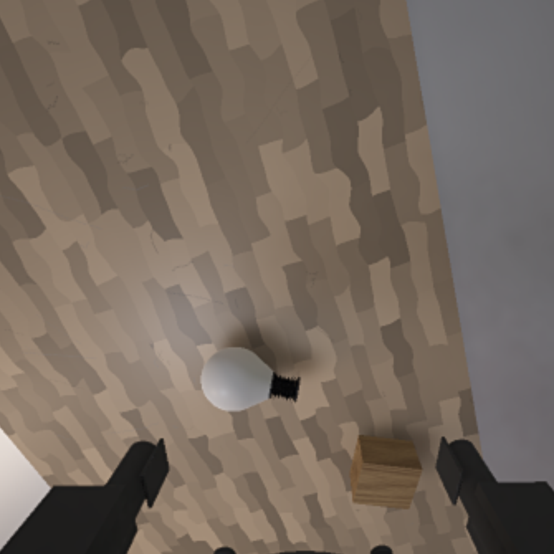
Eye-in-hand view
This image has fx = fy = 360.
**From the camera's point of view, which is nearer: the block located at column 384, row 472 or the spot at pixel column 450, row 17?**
The spot at pixel column 450, row 17.

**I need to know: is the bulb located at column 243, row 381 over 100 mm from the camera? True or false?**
True.

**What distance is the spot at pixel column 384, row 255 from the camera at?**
203 mm.

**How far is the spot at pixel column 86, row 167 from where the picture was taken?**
212 mm.

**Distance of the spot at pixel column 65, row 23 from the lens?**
199 mm.

